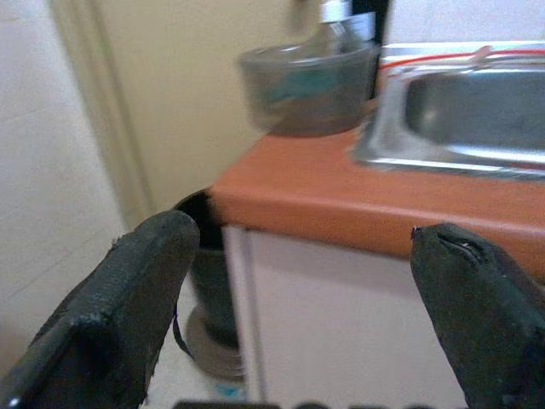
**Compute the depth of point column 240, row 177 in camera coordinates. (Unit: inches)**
11.7 in

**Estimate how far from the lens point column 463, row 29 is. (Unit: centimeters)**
61.6 cm

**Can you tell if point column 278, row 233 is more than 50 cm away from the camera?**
No

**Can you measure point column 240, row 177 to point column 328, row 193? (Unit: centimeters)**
7.8 cm

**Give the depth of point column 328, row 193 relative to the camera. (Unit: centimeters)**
26.6 cm

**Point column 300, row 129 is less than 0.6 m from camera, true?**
Yes

